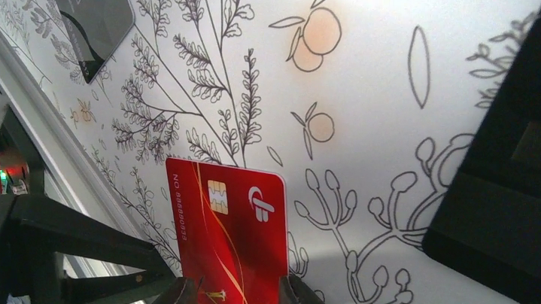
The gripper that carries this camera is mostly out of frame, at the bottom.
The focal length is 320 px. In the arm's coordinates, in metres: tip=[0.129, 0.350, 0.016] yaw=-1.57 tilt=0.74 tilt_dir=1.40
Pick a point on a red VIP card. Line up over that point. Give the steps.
Red VIP card: pixel (228, 199)
Going straight down, the gripper lands at: (262, 279)
Offset right in the picture ≈ -0.014 m
Offset up in the picture ≈ 0.024 m
Picture right, in the arm's axes = (cos(yaw), sin(yaw)) = (cos(-1.57), sin(-1.57)) = (0.001, -1.000)
Picture up, in the arm's axes = (-sin(yaw), cos(yaw)) = (1.000, 0.001)
Move = offset right × picture right + offset up × picture up = -0.014 × (0.001, -1.000) + 0.024 × (1.000, 0.001) = (0.024, 0.014) m
Target = tip + move = (0.129, 0.350) + (0.024, 0.014) = (0.153, 0.364) m
Length of the move = √(0.024² + 0.014²) = 0.028 m
Lined up before moving (within 0.02 m)? 0.028 ≥ 0.02, so no
